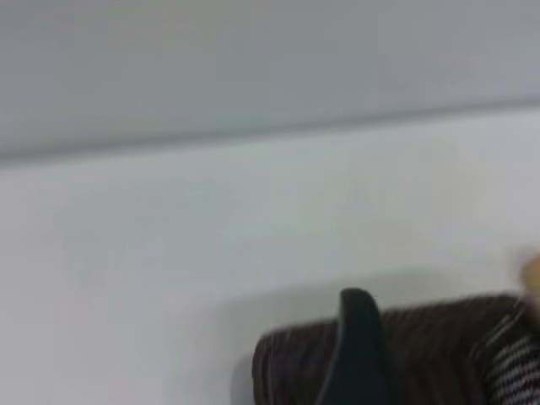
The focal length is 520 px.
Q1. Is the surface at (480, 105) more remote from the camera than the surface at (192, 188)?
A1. Yes.

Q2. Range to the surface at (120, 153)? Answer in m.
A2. 0.666 metres.

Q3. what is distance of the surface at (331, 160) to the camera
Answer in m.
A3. 0.718 metres.

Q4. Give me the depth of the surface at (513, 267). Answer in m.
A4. 0.681 metres.

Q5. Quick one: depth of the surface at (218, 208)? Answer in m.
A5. 0.649 metres.

